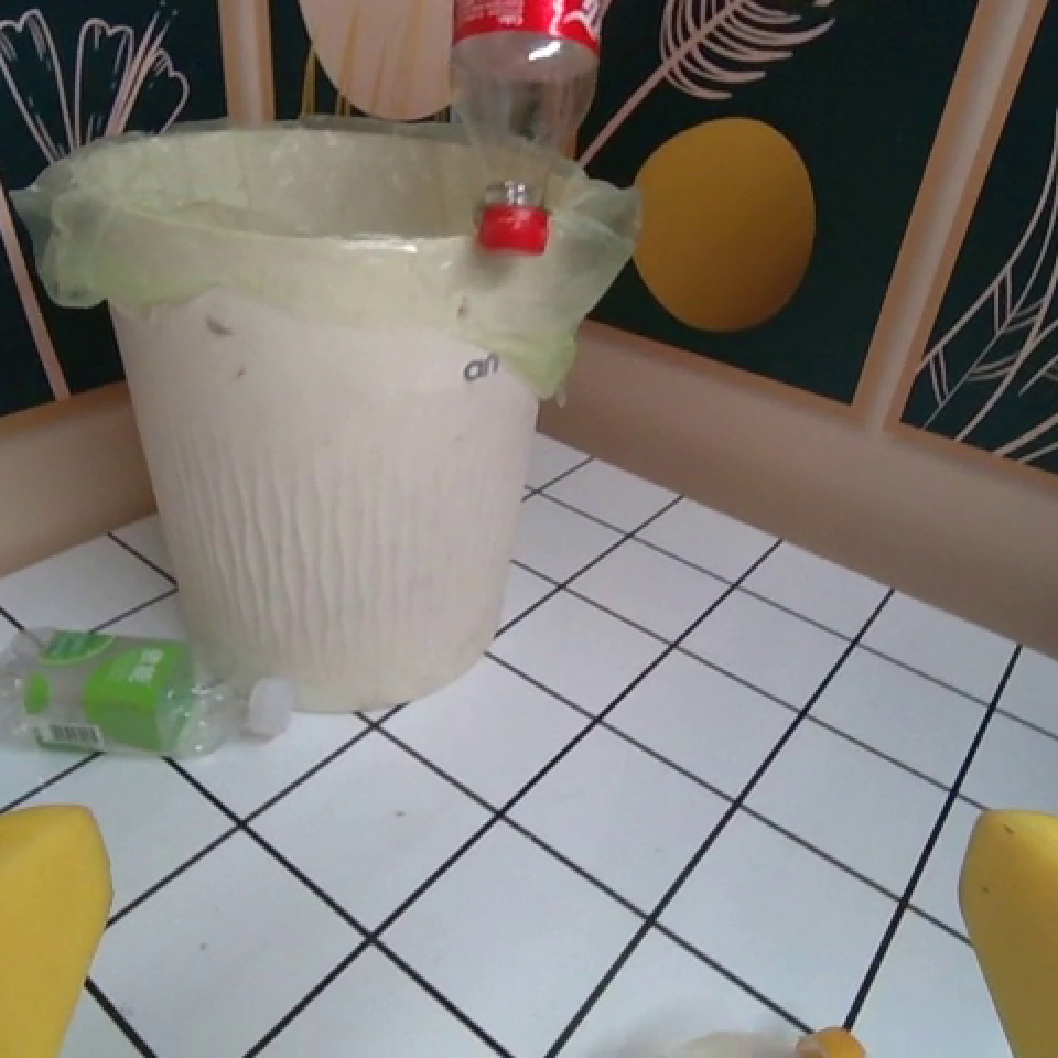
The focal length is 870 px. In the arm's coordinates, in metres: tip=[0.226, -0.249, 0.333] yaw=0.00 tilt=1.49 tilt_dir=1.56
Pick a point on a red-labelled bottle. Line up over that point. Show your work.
Red-labelled bottle: at (523, 54)
Going straight down, the gripper lands: below the picture
Offset right in the picture ≈ -0.009 m
Offset up in the picture ≈ 0.308 m
Picture right, in the arm's axes = (cos(yaw), sin(yaw)) = (cos(0.00), sin(0.00)) = (1.000, 0.000)
Picture up, in the arm's axes = (-sin(yaw), cos(yaw)) = (0.000, 1.000)
Move = offset right × picture right + offset up × picture up = -0.009 × (1.000, 0.000) + 0.308 × (0.000, 1.000) = (-0.009, 0.308) m
Goal = tip + move = (0.226, -0.249) + (-0.009, 0.308) = (0.217, 0.059) m
Length of the move = √((-0.009)² + 0.308²) = 0.308 m
Already lined up (within 0.02 m)? 0.308 ≥ 0.02, so no
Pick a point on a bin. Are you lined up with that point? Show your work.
Bin: at (338, 364)
Going straight down, the gripper lands: below the picture
Offset right in the picture ≈ -0.081 m
Offset up in the picture ≈ 0.318 m
Picture right, in the arm's axes = (cos(yaw), sin(yaw)) = (cos(0.00), sin(0.00)) = (1.000, 0.000)
Picture up, in the arm's axes = (-sin(yaw), cos(yaw)) = (0.000, 1.000)
Move = offset right × picture right + offset up × picture up = -0.081 × (1.000, 0.000) + 0.318 × (0.000, 1.000) = (-0.081, 0.318) m
Goal = tip + move = (0.226, -0.249) + (-0.081, 0.318) = (0.145, 0.069) m
Length of the move = √((-0.081)² + 0.318²) = 0.328 m
Lined up (within 0.02 m)? 0.328 ≥ 0.02, so no
